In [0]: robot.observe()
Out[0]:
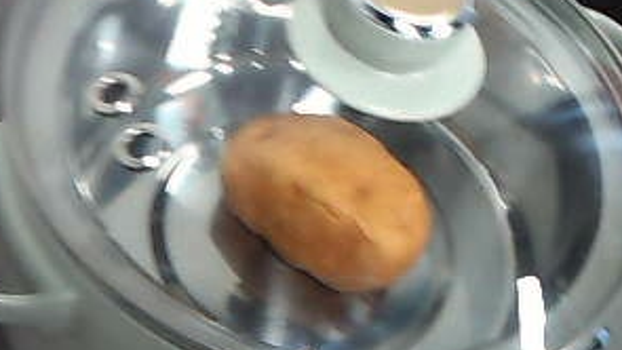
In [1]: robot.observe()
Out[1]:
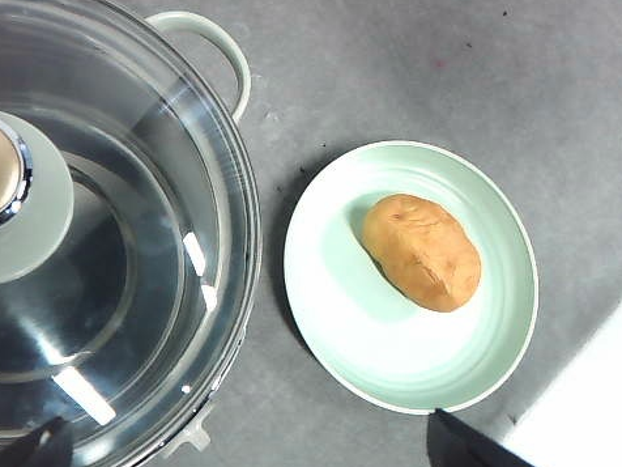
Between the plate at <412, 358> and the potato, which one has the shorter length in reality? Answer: The potato
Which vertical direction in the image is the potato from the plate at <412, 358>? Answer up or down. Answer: Up
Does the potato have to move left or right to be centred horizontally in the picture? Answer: Left
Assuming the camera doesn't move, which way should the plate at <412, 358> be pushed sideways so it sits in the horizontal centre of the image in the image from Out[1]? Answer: Left
